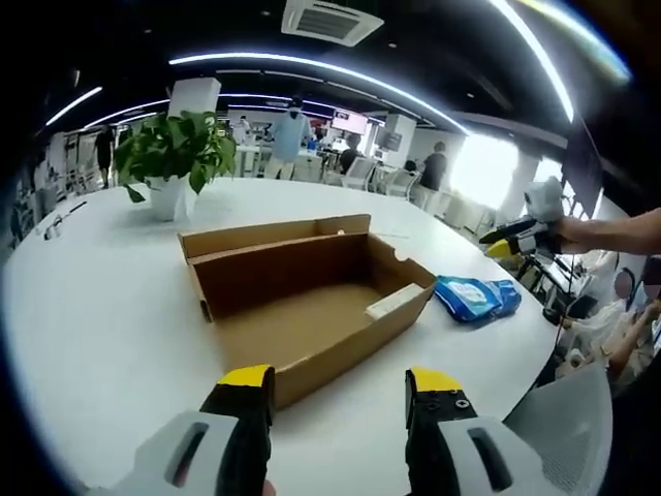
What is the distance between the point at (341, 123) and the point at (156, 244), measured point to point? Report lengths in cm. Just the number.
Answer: 327.8
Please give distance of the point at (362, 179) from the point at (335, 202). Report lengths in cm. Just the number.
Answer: 214.7
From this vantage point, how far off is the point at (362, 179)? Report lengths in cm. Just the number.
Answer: 275.5
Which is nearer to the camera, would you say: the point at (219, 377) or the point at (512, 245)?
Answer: point at (219, 377)
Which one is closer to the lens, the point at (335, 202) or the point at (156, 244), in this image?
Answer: point at (156, 244)
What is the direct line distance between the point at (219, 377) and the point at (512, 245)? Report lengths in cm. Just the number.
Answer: 45.2
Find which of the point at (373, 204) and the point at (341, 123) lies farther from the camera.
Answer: point at (341, 123)
